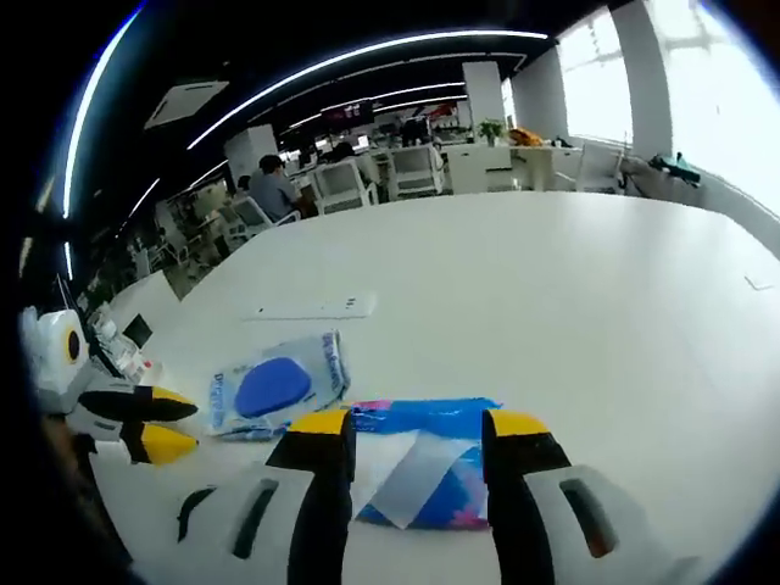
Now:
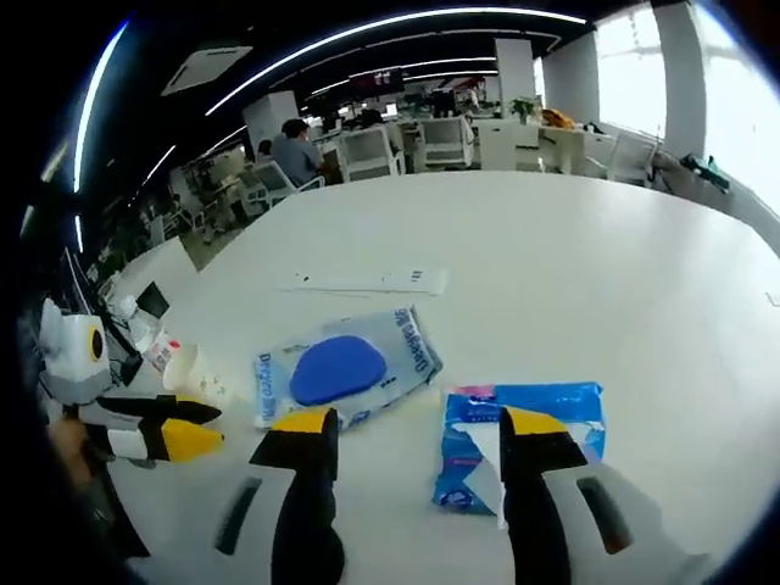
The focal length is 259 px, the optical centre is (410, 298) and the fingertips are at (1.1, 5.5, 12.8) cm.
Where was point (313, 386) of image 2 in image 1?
[253, 401]
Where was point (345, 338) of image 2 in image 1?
[280, 359]
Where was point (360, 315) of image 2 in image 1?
[294, 339]
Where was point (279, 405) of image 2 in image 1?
[226, 416]
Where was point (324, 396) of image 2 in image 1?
[261, 409]
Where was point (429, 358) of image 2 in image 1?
[341, 376]
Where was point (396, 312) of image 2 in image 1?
[323, 336]
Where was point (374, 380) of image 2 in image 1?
[300, 396]
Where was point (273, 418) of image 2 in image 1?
[221, 427]
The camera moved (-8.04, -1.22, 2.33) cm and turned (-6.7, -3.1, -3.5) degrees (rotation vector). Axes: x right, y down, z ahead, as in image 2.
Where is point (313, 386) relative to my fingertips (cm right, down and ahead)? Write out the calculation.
In image 1: (253, 401)
Lens distortion: too large to triangulate
Depth: about 24.8 cm
Right of the camera: about -10.2 cm
Down from the camera: about 9.3 cm
From the fingertips = (right, down, depth) - fingertips = (-10.2, 9.3, 24.8) - (1.1, 5.5, 12.8) = (-11.3, 3.8, 12.0) cm
If I closed now, would that point be between the fingertips? no
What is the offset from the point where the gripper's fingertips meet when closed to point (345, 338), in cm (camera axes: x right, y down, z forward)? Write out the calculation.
In image 1: (280, 359)
Lens distortion: too large to triangulate
Depth: about 28.9 cm
Right of the camera: about -7.5 cm
Down from the camera: about 4.6 cm
From the fingertips = (right, down, depth) - fingertips = (-7.5, 4.6, 28.9) - (1.1, 5.5, 12.8) = (-8.6, -0.9, 16.1) cm
If I closed now, would that point be between the fingertips? no
